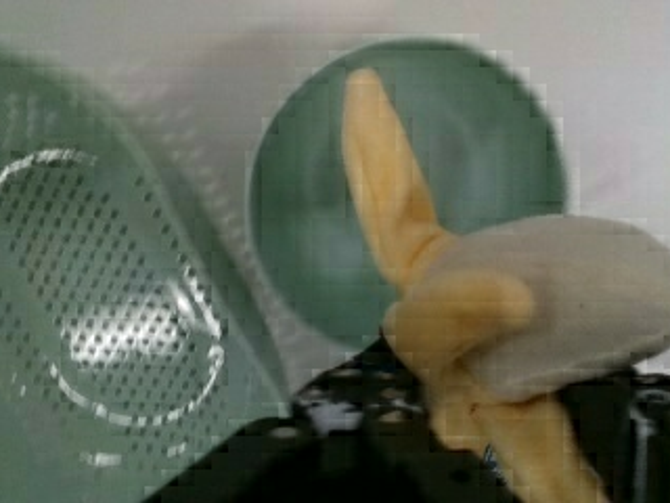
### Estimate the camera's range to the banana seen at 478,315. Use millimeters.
137

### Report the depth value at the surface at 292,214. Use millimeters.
312

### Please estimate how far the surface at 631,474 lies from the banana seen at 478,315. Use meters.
0.042

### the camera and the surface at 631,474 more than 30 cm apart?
No

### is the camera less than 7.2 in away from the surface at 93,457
No

